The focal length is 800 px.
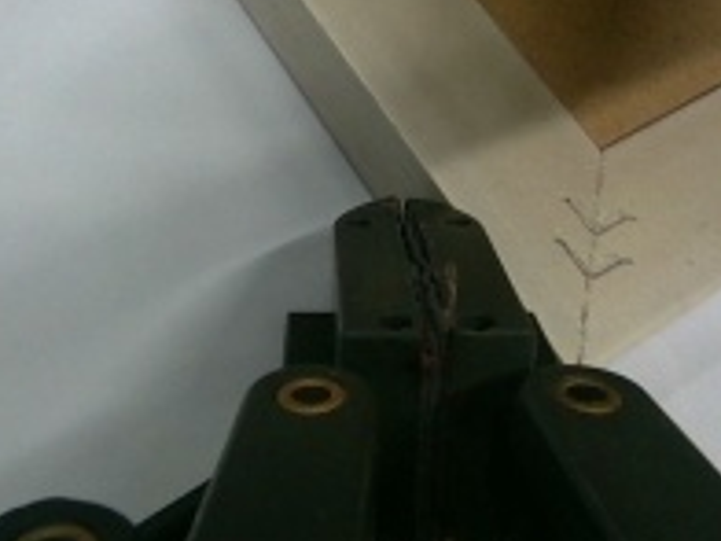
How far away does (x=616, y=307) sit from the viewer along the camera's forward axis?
9.9 centimetres

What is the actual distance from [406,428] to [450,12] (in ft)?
0.213

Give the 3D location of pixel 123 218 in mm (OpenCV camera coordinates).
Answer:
(-35, -8, 117)

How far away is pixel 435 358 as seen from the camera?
0.255ft

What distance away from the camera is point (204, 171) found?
0.400ft

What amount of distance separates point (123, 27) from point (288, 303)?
0.187 ft

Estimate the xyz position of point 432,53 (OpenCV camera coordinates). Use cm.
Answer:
(1.0, -3.0, 11.0)

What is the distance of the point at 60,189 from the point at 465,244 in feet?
0.207

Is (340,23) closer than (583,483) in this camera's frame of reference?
No

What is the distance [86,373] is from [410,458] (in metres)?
0.051

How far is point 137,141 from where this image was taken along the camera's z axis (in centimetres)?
12.2

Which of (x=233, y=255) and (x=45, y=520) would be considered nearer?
(x=45, y=520)

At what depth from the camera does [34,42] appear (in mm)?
126

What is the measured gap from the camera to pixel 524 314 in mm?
80

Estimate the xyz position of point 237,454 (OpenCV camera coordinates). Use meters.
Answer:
(-0.010, 0.015, 0.065)

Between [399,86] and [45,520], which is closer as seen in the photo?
[45,520]

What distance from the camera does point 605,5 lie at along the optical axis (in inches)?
5.68

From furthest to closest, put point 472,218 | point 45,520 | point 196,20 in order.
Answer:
point 196,20 → point 472,218 → point 45,520

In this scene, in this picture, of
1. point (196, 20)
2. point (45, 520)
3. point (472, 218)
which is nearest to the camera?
point (45, 520)

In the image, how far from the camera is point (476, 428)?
0.079 metres

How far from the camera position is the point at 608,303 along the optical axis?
0.326 ft

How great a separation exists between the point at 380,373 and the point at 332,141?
0.048 meters
